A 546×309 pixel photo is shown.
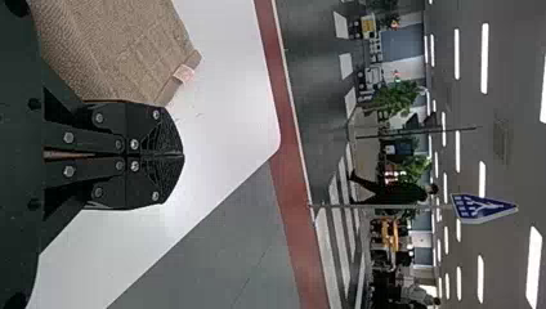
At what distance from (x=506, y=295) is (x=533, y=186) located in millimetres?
2643

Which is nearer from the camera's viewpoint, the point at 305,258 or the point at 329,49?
the point at 305,258

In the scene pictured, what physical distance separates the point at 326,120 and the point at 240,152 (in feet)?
14.229

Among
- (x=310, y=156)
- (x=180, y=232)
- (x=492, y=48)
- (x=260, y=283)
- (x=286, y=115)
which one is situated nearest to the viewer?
(x=180, y=232)

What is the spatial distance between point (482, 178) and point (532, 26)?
328.1 centimetres

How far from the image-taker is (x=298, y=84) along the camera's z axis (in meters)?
3.524

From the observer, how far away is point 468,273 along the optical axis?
25.316ft

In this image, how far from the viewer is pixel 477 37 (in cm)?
553.1

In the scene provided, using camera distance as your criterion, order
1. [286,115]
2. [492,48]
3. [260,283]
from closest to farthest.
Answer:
[260,283], [286,115], [492,48]

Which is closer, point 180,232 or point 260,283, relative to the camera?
point 180,232

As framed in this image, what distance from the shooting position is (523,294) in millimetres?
4313

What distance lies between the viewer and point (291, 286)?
2732 millimetres

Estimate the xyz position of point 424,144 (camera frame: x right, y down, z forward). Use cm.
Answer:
(677.3, -39.1, 1281.0)

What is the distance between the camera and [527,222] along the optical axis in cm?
393.4

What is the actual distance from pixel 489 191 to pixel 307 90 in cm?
433.5

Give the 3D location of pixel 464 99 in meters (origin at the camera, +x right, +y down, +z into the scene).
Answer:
(4.668, -1.338, 6.920)

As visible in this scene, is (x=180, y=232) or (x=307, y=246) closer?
(x=180, y=232)

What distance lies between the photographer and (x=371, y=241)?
765.3 centimetres

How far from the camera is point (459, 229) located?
8.600 metres

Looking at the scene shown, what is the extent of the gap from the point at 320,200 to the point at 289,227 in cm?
119.9

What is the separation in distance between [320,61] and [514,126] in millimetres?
3061

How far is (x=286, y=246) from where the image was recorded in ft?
8.900

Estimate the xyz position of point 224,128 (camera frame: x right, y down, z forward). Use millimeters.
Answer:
(-85, -41, 455)
